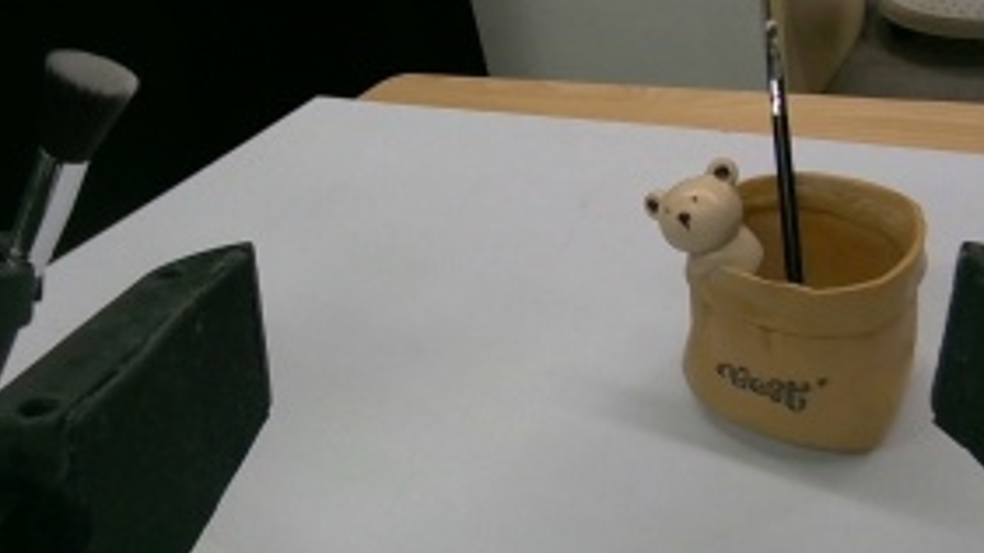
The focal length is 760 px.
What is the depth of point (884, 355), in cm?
24.4
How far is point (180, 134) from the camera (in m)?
1.426
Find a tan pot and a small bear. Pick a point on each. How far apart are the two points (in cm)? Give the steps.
Tan pot: pixel (796, 358), depth ≈ 24.6 cm
Small bear: pixel (695, 211), depth ≈ 24.1 cm
Gap in the image plane ≈ 5.8 cm
Depth gap = 24.6 − 24.1 = 0.5 cm
Distance = √(gap in the image plane² + depth gap²) = √(5.8² + 0.5²) = 5.8 cm
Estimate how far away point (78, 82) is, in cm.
21.8
